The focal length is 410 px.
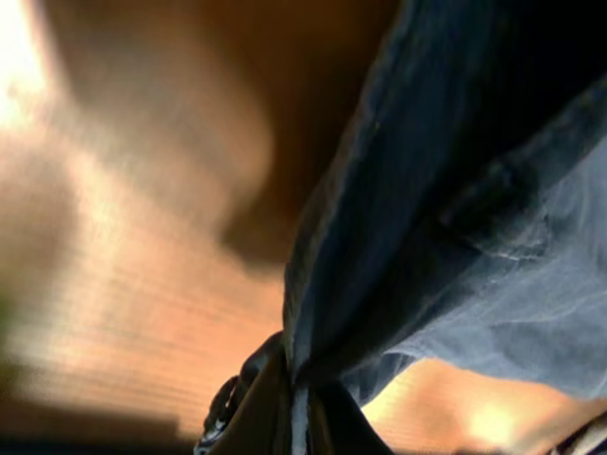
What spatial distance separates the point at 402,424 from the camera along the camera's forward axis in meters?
0.29

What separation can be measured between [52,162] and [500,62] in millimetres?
130

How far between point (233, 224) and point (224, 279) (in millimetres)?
24

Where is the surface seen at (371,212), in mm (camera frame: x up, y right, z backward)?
(5, 22, -133)

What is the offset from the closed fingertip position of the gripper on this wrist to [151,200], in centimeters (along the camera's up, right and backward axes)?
(4.1, -3.9, -1.6)

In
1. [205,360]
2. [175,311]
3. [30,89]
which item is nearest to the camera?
[30,89]

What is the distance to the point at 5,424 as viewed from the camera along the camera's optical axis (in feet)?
0.48

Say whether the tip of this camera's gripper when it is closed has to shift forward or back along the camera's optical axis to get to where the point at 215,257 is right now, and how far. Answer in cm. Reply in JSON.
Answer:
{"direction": "forward", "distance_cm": 3.8}

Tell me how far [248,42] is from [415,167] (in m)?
0.07

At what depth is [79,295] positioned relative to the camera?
12.3 centimetres

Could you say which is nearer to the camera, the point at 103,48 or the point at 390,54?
the point at 103,48

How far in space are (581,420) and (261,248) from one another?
55.0cm

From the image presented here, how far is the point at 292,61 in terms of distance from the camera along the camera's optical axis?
101 millimetres

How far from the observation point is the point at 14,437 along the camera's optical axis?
0.15m

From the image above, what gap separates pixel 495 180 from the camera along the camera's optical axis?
6.01 inches

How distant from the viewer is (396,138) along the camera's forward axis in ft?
0.42

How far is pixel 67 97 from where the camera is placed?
89mm

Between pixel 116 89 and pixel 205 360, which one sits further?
pixel 205 360

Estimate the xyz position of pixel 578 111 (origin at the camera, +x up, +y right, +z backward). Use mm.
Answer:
(42, 100, -149)

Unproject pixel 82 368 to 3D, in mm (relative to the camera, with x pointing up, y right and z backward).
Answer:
(-50, -79, -144)

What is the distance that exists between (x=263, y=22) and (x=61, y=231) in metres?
0.07

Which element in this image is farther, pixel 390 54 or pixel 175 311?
pixel 175 311

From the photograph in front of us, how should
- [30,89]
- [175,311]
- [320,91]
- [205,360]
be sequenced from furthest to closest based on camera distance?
[205,360]
[175,311]
[320,91]
[30,89]

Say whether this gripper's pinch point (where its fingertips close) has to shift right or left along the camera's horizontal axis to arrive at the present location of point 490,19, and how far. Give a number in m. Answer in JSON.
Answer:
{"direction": "right", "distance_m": 0.056}

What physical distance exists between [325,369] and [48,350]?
0.335 feet

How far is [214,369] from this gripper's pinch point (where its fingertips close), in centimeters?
8.8

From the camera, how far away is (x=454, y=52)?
0.394 ft
